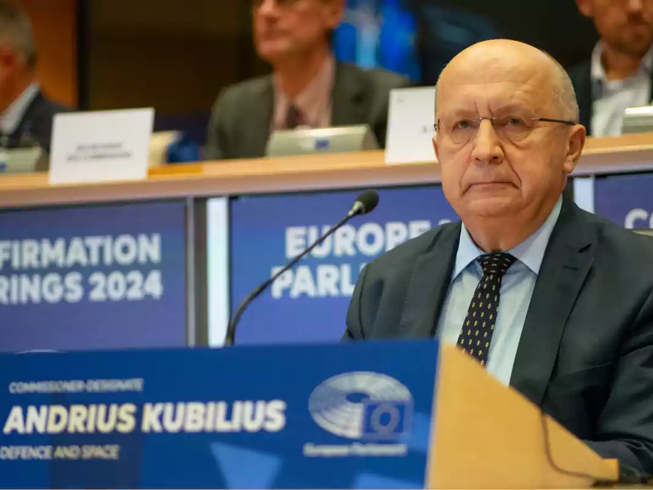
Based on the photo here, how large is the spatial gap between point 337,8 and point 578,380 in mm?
5836

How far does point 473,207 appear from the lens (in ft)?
13.3

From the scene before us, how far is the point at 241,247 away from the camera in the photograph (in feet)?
21.4

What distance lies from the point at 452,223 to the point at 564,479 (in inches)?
79.6

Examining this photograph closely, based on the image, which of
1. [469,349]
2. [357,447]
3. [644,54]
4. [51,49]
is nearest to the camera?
[357,447]

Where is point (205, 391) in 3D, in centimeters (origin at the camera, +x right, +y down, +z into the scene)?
(-14, 17, 251)

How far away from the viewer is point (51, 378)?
2.70 m

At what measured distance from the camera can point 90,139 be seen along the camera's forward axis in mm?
6969

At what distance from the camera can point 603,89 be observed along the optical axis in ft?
27.5

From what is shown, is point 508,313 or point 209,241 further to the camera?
point 209,241

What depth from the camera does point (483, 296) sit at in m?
3.99

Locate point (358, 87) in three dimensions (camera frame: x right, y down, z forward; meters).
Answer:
(0.13, -0.65, 8.69)

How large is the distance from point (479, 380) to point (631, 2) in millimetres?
6124

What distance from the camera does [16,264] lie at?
22.6 ft

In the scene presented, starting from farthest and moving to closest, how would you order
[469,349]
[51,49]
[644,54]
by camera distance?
[51,49], [644,54], [469,349]

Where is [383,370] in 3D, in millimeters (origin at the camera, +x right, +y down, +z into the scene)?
(64, 141, 2367)

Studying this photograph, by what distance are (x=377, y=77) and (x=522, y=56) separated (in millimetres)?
4779

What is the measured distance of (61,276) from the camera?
6840mm

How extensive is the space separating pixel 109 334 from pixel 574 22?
382 centimetres

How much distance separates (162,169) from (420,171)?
1102 mm

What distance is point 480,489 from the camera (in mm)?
2292

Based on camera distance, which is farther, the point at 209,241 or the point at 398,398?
the point at 209,241

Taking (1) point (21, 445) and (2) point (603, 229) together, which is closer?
(1) point (21, 445)
